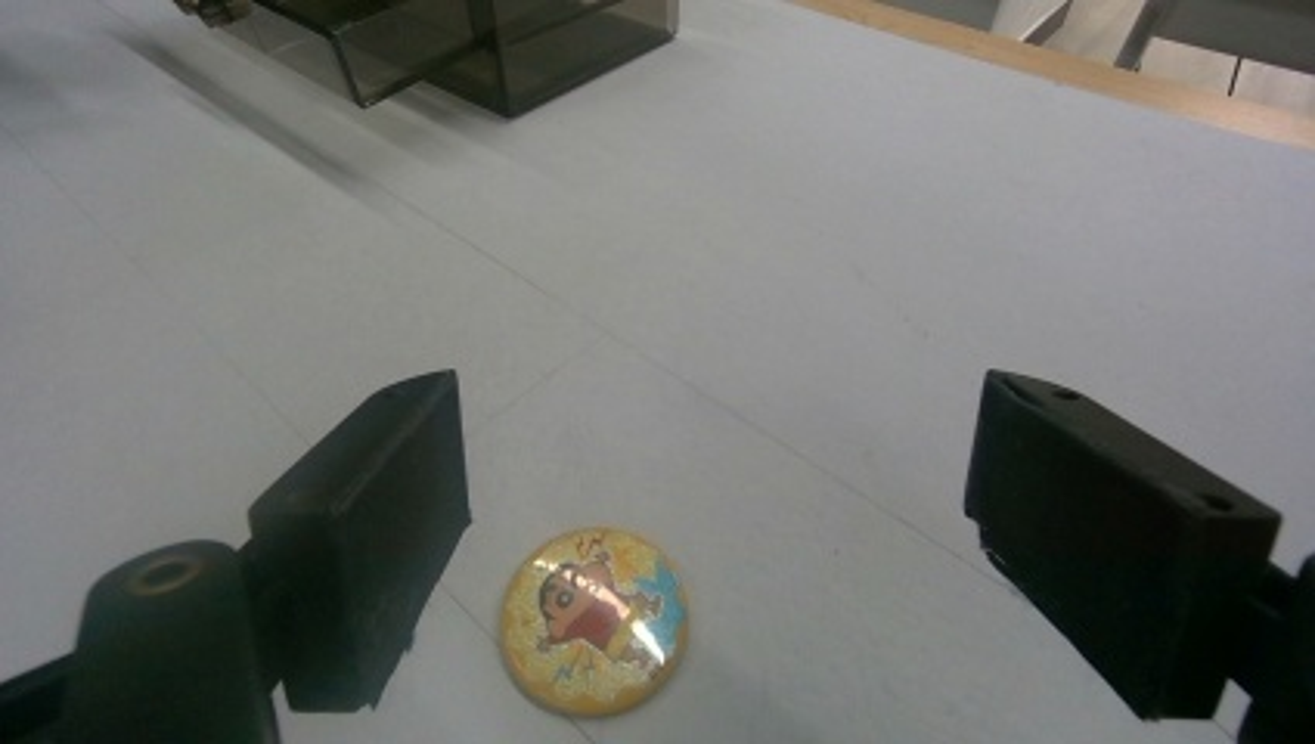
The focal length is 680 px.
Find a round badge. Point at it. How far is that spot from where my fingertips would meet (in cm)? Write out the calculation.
Where the fingertips would meet: at (709, 410), depth ≈ 11.2 cm
Round badge: at (597, 627), depth ≈ 15.5 cm
Forward = object depth - fingertip depth = 15.5 - 11.2 = 4.3 cm
Right of the fingertips ≈ -2.2 cm
Down from the fingertips ≈ 5.3 cm
Straight-line distance = √(forward² + right² + down²) = √(4.3² + (-2.2)² + 5.3²) = 7.2 cm
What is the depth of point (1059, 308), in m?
0.239
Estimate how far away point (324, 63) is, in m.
0.267
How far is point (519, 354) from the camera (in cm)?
22.3
